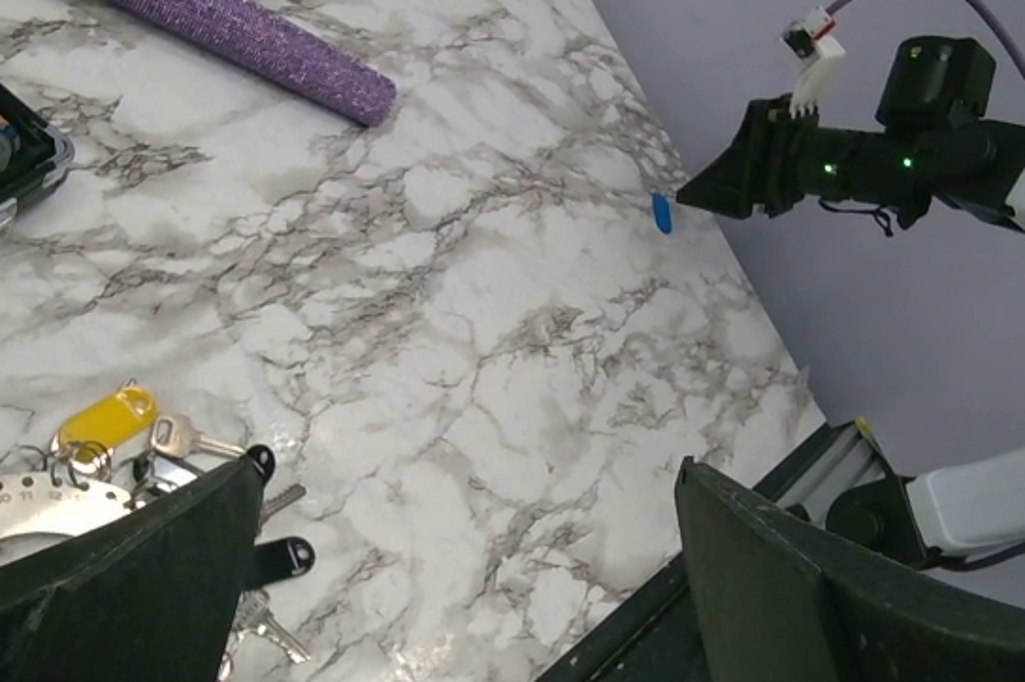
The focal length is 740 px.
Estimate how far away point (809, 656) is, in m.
0.09
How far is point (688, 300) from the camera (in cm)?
72.4
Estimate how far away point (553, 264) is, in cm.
61.5
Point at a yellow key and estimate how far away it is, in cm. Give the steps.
Pixel: (125, 415)
Edges: (65, 449), (153, 396)
Apparent size = sqrt((153 - 65)**2 + (449 - 396)**2) = 103 px
Real size ~ 4.9 cm
Depth = focal length * real size / apparent size = 740 * 4.9 / 103 = 35.2 cm
